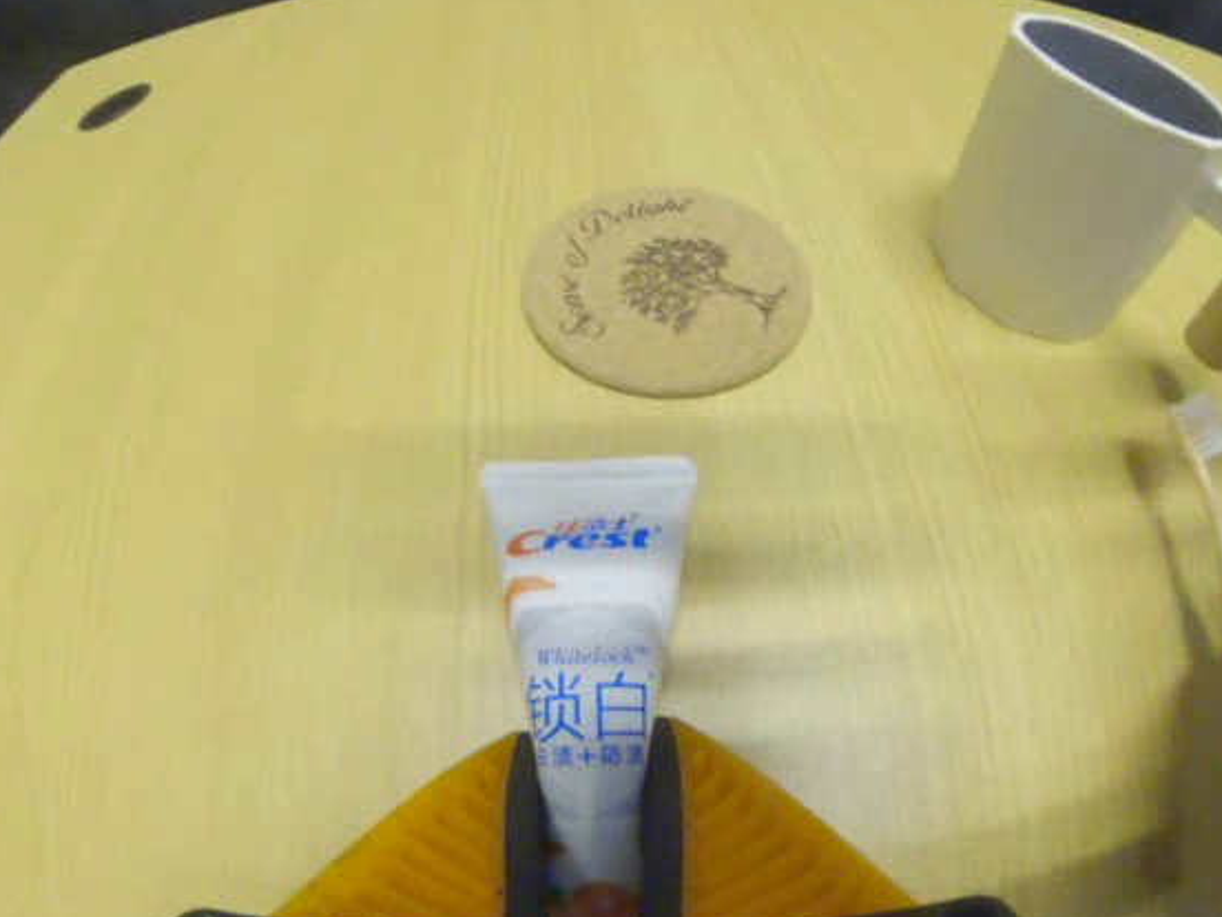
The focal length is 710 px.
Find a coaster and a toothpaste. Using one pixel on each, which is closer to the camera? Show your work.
Coaster: pixel (665, 275), depth ≈ 23.7 cm
Toothpaste: pixel (585, 514), depth ≈ 14.6 cm
Comparison: 14.6 < 23.7
Closer to the camera: toothpaste
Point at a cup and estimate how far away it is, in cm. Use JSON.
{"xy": [1096, 142], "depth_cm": 14.5}
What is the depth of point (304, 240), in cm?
26.2
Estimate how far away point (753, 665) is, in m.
0.171
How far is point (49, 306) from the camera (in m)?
0.257
